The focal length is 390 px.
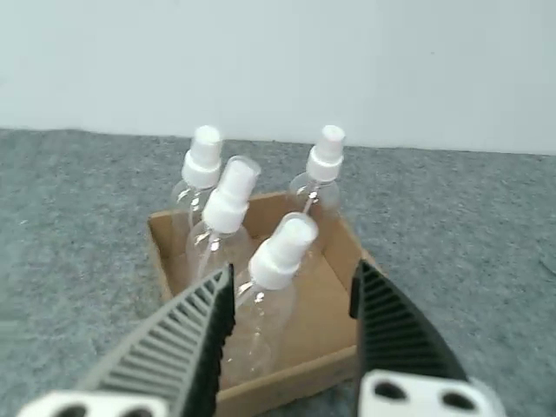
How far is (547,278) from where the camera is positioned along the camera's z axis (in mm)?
412

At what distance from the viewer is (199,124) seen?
0.482 meters

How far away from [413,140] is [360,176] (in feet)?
0.417

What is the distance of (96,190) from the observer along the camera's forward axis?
39.4 cm

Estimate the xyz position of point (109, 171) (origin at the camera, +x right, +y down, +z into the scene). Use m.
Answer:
(-0.179, -0.042, 0.418)

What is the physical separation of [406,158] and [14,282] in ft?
1.520

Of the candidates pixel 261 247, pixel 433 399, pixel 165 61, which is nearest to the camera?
pixel 433 399

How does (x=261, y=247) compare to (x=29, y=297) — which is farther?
(x=29, y=297)

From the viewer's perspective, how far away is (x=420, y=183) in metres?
0.499

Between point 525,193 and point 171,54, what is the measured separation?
47.6 cm

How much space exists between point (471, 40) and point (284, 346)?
41.3 cm

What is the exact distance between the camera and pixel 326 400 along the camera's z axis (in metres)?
0.281

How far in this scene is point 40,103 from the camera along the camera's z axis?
43.2 centimetres

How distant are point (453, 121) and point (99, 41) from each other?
453 mm

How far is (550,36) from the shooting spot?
1.567ft

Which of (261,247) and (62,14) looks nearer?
(261,247)

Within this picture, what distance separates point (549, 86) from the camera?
0.530 m

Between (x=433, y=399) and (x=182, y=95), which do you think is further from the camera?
(x=182, y=95)

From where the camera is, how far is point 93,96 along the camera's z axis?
437mm

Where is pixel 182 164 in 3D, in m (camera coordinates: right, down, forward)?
(-0.109, -0.053, 0.447)

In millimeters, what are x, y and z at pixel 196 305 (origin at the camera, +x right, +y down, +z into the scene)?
(-22, 26, 106)

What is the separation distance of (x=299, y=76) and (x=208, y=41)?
0.360ft

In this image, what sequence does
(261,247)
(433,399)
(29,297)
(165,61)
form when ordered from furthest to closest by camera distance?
(165,61)
(29,297)
(261,247)
(433,399)
